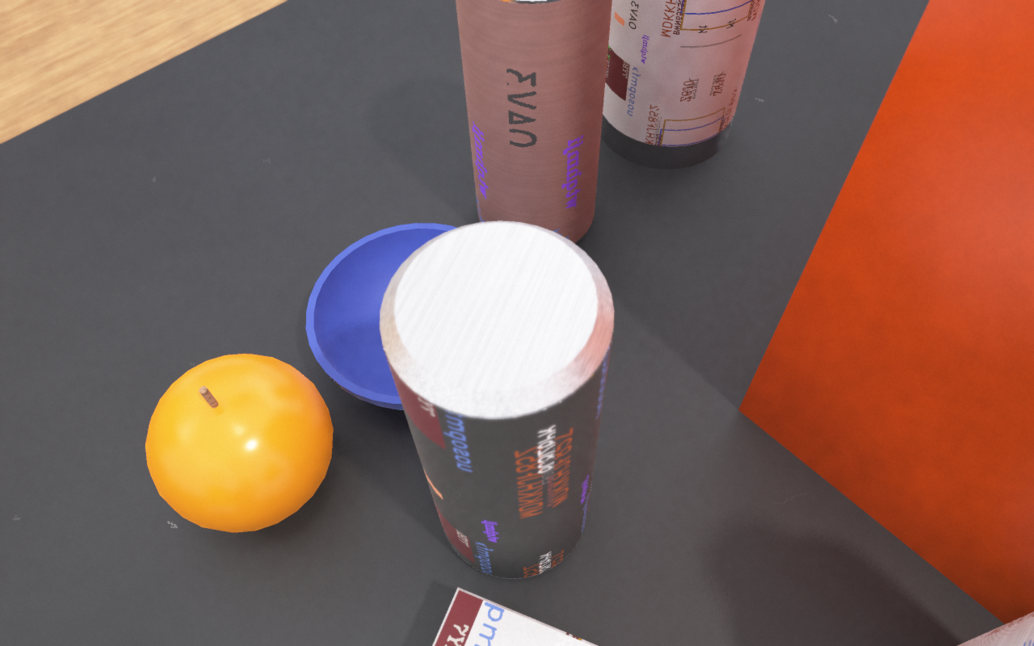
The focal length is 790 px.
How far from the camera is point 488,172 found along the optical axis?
12.30 inches

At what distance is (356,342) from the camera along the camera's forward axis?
320 millimetres

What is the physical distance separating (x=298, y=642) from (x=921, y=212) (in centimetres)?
22.9

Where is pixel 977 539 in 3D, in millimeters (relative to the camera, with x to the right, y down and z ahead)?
(143, 68, 245)

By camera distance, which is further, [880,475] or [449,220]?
[449,220]

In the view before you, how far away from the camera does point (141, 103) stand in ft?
1.348

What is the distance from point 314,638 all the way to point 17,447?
0.475 ft

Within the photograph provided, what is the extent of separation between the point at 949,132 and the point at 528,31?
5.10 inches

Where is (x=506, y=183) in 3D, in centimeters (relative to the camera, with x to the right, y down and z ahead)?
(-0.4, -5.5, 31.0)

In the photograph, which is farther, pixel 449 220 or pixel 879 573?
pixel 449 220

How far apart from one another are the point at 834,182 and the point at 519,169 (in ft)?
0.535

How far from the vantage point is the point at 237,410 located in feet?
0.818

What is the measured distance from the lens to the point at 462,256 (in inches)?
7.14

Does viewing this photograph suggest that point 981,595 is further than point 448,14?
No

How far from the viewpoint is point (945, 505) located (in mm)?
246

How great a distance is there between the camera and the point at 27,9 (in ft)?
5.271

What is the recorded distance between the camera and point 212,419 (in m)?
0.247
